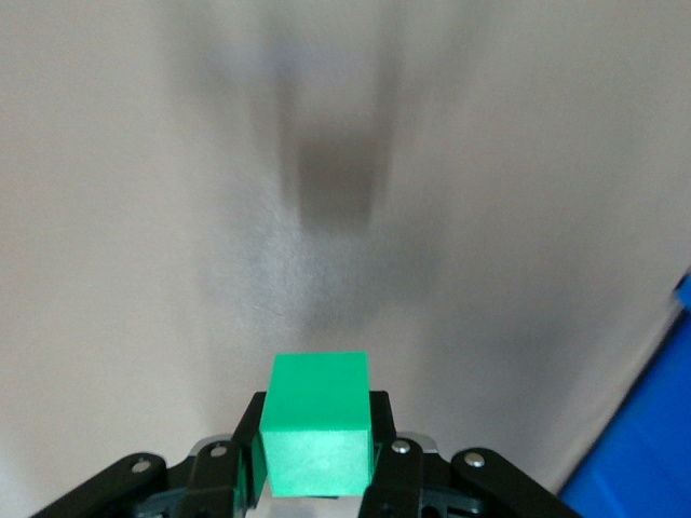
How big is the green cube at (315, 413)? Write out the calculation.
Actual size ≈ 4.7 cm
Edge pixels: (314, 354), (318, 495)
Apparent size = √((318 − 314)² + (495 − 354)²) = 141 px
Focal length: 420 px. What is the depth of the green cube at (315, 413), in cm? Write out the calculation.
Depth = focal length × actual size / apparent size = 420 × 4.7 / 141 = 14.0 cm
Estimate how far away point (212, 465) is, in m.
0.109
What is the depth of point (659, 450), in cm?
28.4
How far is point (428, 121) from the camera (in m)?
0.196
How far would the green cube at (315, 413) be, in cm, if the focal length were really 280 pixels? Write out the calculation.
Depth = focal length × actual size / apparent size = 280 × 4.7 / 141 = 9.3 cm
